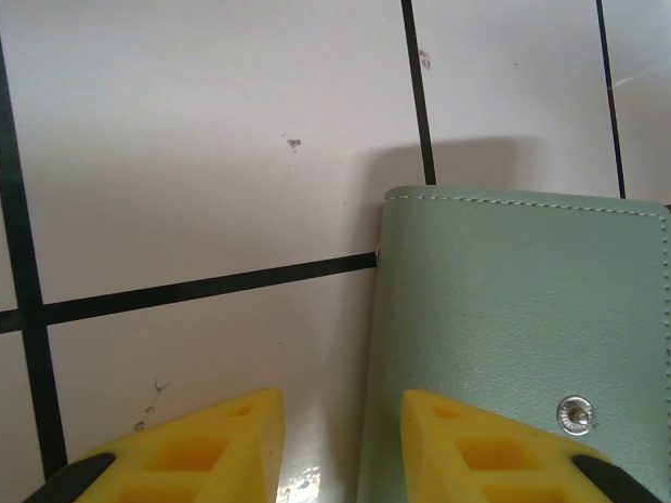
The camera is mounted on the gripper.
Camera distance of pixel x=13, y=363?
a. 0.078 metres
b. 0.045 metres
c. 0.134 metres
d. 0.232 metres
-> a
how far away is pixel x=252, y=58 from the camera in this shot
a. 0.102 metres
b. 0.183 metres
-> a
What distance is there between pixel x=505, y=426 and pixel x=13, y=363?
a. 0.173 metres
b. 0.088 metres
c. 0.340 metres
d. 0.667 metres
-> b
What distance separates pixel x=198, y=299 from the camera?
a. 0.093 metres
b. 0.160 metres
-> a
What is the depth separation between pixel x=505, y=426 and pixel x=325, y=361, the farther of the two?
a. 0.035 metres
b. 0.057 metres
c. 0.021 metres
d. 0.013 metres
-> a
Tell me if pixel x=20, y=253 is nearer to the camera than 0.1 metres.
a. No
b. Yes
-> b
